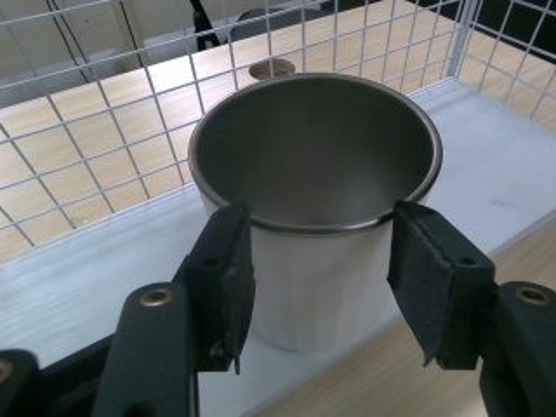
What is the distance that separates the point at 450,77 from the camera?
1.160 ft

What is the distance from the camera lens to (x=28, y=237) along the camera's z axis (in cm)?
25.7

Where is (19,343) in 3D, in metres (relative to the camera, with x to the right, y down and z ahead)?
(-0.132, 0.069, 0.195)

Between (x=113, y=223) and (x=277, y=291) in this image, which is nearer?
(x=277, y=291)

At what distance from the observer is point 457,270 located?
0.227 ft

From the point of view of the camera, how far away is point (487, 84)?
357mm

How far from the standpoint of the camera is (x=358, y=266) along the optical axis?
0.378ft

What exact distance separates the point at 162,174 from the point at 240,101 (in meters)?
0.139

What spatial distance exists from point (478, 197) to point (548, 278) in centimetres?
6.2

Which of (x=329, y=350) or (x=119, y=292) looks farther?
(x=119, y=292)

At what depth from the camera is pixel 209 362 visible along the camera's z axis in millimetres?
77

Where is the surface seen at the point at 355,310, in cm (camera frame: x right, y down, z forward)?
(3.1, 4.1, 14.9)

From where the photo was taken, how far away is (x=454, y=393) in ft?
0.592

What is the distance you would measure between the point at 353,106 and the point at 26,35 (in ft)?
6.158

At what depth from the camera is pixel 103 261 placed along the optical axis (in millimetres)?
227

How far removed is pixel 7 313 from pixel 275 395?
0.501 feet

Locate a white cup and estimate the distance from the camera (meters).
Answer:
(318, 287), 0.122 meters

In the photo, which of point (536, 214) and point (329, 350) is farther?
point (536, 214)
